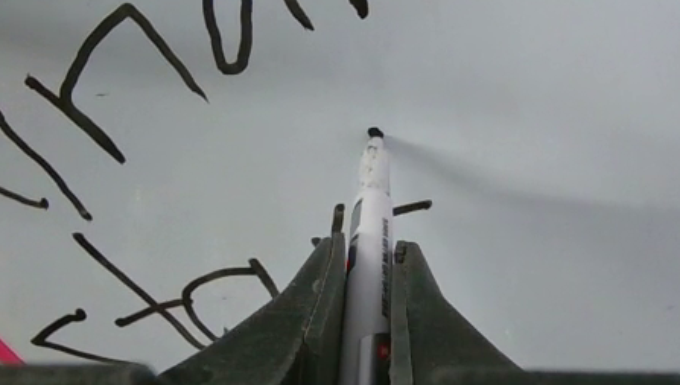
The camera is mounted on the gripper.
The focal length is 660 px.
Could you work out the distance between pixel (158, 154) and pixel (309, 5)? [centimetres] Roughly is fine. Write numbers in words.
six centimetres
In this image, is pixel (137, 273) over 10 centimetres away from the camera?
yes
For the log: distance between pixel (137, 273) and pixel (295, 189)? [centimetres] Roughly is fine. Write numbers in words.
six centimetres
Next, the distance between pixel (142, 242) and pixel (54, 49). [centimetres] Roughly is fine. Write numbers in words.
seven centimetres
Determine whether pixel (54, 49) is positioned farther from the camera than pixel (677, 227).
no
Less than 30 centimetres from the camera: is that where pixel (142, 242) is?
yes
